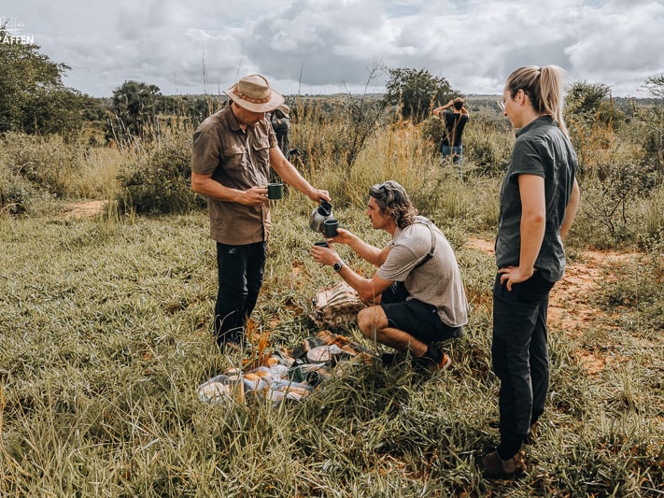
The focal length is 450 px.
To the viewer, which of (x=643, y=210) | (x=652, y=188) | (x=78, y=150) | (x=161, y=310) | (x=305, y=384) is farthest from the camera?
(x=78, y=150)

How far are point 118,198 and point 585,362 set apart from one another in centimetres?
696

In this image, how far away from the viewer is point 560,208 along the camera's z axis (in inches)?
76.7

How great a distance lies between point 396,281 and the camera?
3.03 m

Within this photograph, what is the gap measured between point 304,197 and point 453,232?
7.60 ft

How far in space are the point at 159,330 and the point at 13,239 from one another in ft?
12.4

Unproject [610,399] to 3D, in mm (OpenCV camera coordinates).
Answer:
(1599, 864, 2623)

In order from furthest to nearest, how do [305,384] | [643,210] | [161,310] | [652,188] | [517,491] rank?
[652,188] → [643,210] → [161,310] → [305,384] → [517,491]

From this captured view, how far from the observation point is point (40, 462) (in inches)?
79.2

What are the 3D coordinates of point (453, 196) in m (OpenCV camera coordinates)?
(1.69, -0.73, 6.34)

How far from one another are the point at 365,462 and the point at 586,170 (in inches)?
274

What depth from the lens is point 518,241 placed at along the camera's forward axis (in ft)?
6.21

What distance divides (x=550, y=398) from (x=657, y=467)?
2.00ft

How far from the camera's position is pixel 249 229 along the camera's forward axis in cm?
288

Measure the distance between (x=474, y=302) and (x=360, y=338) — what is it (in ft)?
3.84

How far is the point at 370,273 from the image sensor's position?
4.35 metres

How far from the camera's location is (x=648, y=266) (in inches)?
171

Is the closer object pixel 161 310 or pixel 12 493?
pixel 12 493

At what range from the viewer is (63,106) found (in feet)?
79.9

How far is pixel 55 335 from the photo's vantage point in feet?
11.3

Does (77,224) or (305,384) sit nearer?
(305,384)

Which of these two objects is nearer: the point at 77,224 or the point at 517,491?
the point at 517,491

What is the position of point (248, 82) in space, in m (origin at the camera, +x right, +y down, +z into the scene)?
(-0.49, -0.98, 2.66)
